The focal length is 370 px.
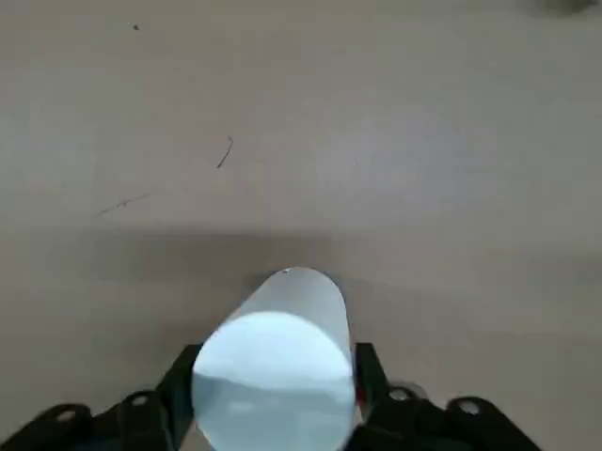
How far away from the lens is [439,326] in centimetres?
23.2

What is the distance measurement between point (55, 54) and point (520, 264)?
321 mm

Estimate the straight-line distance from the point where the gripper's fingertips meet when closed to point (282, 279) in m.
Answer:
0.044

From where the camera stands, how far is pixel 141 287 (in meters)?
0.236

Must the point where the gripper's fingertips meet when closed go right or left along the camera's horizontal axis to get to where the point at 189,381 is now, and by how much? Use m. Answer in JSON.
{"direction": "left", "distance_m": 0.031}

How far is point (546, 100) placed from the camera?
0.220 m

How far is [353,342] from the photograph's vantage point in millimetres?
234

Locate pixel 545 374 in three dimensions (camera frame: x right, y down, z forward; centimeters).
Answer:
(15.6, 9.5, 23.2)

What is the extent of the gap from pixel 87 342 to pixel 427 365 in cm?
22.4

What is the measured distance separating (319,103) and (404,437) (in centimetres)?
18.9

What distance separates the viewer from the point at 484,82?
221 mm

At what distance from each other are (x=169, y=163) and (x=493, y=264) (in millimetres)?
214

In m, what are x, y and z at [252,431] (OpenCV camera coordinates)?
(-0.016, 0.067, 0.118)

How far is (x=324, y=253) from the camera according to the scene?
0.231 meters

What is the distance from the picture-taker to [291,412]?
4.60 inches

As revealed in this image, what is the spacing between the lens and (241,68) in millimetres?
225

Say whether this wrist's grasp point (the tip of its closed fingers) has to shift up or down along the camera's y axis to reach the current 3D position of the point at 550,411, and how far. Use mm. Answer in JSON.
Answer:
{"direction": "down", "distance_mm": 64}

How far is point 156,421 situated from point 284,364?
0.039m

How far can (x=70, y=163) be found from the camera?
0.232 metres

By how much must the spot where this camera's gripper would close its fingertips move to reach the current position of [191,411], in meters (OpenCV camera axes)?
(-0.032, 0.013, -0.023)

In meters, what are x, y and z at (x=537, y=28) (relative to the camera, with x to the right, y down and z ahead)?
(0.142, -0.120, 0.218)

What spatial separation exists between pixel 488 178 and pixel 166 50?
0.706 ft
